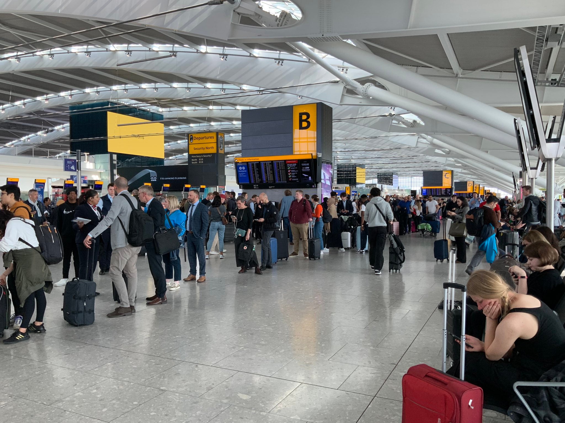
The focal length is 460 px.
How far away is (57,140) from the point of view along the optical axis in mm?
38531

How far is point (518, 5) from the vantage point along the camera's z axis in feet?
24.5

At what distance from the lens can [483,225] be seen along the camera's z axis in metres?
8.78

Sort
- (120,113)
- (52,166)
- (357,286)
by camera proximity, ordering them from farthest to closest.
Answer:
(52,166) → (120,113) → (357,286)

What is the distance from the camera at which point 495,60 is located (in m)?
12.8

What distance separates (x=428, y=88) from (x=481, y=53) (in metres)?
1.66

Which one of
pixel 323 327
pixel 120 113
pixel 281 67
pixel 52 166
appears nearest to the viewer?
pixel 323 327

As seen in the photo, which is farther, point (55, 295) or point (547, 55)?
point (547, 55)

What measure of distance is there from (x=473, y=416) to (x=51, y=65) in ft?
70.8

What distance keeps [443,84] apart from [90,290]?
12754mm

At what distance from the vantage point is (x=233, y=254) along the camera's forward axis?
12.4 m

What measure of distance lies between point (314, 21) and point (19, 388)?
7936 mm

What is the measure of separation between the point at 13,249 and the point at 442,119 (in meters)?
15.3

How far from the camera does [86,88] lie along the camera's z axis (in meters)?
25.8

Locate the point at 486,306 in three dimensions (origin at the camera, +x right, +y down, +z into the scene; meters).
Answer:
(1.22, 0.57, 2.73)

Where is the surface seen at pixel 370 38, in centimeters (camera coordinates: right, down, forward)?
(240, -470, 1244)

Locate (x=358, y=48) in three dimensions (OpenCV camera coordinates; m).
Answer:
(1.91, -4.10, 11.50)

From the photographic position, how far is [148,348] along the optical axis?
4.59m

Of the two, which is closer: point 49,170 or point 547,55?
point 547,55

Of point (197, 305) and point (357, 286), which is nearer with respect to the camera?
point (197, 305)

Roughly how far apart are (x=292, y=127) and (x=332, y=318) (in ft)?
35.5

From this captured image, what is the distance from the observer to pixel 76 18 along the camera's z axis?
1308 cm

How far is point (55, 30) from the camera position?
1658 centimetres
